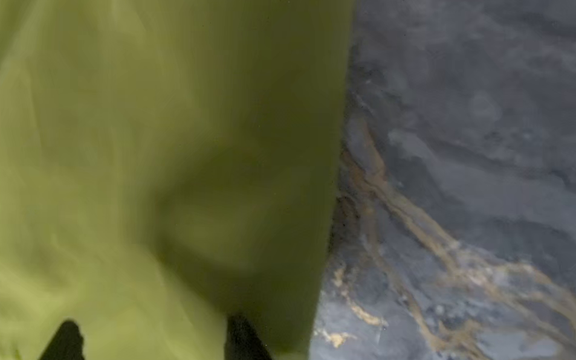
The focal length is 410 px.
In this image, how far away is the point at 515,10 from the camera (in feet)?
0.367

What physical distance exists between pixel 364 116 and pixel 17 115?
9.7cm

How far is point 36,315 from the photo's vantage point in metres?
0.120

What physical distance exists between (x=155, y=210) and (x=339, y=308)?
0.062 meters

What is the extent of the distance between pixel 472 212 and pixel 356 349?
49 millimetres

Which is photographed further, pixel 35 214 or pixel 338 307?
pixel 338 307

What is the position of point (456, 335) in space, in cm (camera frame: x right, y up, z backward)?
(4.1, -3.7, -13.5)

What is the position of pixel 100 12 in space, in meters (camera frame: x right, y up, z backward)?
(-0.047, 0.040, -0.092)

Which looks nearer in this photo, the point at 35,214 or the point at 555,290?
the point at 35,214

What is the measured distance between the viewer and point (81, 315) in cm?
12.1

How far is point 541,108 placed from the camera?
0.118 meters

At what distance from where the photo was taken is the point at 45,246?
11.2cm

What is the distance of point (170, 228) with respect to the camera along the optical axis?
0.108 metres

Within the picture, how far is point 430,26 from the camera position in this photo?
0.113 meters

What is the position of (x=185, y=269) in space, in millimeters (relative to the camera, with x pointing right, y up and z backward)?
(-28, -23, -111)

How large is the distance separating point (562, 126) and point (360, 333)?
7.1cm

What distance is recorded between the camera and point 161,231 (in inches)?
4.27

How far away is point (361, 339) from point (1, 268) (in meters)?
0.110

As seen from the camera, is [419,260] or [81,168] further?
[419,260]

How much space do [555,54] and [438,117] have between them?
0.026m

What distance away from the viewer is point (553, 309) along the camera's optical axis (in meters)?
0.132
